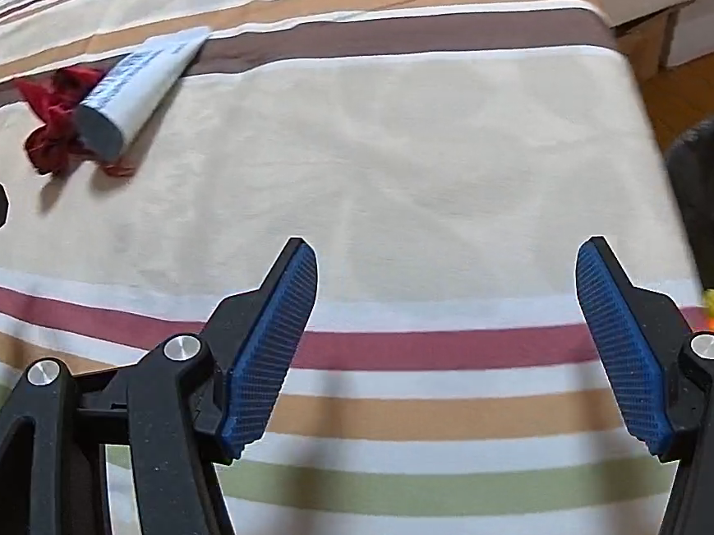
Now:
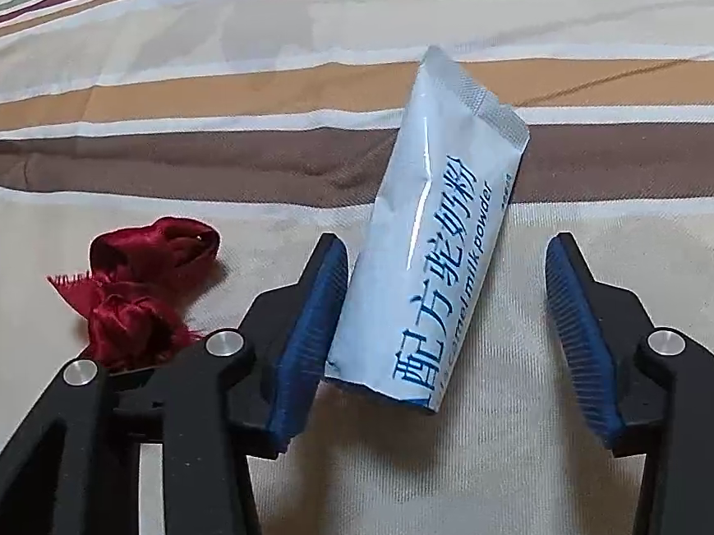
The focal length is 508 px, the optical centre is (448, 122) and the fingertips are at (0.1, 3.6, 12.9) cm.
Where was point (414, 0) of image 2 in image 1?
out of view
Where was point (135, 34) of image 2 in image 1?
[121, 4]
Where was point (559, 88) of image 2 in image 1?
[398, 1]
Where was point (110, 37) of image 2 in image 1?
[102, 8]
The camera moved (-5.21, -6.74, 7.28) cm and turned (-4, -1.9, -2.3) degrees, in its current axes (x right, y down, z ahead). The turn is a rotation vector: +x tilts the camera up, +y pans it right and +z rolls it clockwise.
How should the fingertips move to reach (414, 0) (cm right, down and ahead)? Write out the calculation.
Match in image 1: out of view, so can't triangulate
Estimated depth: about 21.3 cm
Right of the camera = (x - centre x) * depth / focal length = (414 - 448) * 21.3 / 508 = -1.4 cm
Down from the camera = (y - centre y) * depth / focal length = (0 - 122) * 21.3 / 508 = -5.1 cm
Offset = (right, down, depth) - fingertips = (-1.4, -5.1, 21.3) - (0.1, 3.6, 12.9) = (-1.5, -8.7, 8.4) cm
Would the fingertips close on that exact spot? no
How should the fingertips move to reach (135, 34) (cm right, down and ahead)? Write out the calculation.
Match in image 1: (121, 4)
Lens distortion: too large to triangulate
Estimated depth: about 22.4 cm
Right of the camera: about -16.1 cm
Down from the camera: about -4.5 cm
Offset = (right, down, depth) - fingertips = (-16.1, -4.5, 22.4) - (0.1, 3.6, 12.9) = (-16.2, -8.1, 9.5) cm
Would the fingertips close on that exact spot? no
